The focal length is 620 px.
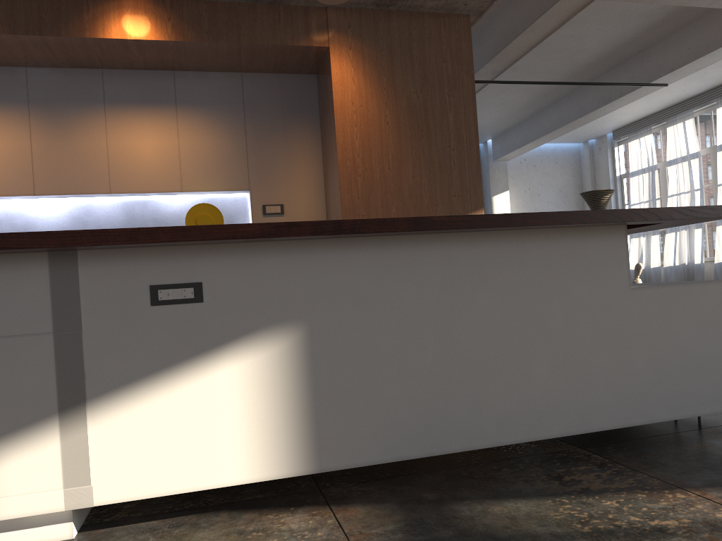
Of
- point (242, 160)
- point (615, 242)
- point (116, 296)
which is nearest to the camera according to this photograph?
point (116, 296)

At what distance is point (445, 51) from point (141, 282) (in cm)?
331

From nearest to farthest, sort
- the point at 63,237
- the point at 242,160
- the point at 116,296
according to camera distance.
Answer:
the point at 63,237, the point at 116,296, the point at 242,160

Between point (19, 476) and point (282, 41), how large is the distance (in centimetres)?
329

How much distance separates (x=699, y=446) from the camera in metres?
2.51

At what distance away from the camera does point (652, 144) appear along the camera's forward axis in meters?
13.2

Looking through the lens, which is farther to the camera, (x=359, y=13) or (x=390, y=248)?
(x=359, y=13)

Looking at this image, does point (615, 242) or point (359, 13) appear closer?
point (615, 242)

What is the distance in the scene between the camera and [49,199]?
4555 mm

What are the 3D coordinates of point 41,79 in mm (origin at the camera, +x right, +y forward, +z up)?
(-2409, 4348, 1428)

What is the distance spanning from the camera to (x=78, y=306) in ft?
6.40

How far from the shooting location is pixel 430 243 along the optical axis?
89.4 inches

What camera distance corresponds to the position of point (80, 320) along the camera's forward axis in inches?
76.8

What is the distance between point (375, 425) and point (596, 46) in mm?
8335

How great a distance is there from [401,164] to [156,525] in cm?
304

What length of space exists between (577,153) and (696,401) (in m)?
13.9

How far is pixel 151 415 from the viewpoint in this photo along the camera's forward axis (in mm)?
2002

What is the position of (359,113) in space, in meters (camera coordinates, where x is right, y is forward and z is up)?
(-0.20, 4.39, 1.20)

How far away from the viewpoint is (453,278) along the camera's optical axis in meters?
2.29

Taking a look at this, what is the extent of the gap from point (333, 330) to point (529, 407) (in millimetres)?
811

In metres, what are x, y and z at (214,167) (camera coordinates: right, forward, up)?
(-1.29, 4.65, 0.87)

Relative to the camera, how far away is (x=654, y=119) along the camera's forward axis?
42.5ft
